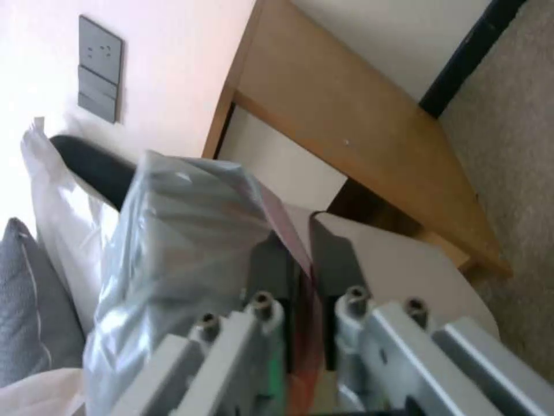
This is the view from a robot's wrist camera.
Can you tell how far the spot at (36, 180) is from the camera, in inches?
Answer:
26.2in.
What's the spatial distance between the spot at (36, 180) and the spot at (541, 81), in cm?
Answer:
103.6cm.
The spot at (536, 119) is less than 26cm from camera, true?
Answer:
No.
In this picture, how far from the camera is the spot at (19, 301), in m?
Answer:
0.574m.
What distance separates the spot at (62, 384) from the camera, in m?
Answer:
0.398m.
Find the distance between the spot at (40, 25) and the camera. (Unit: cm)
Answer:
60.6cm.
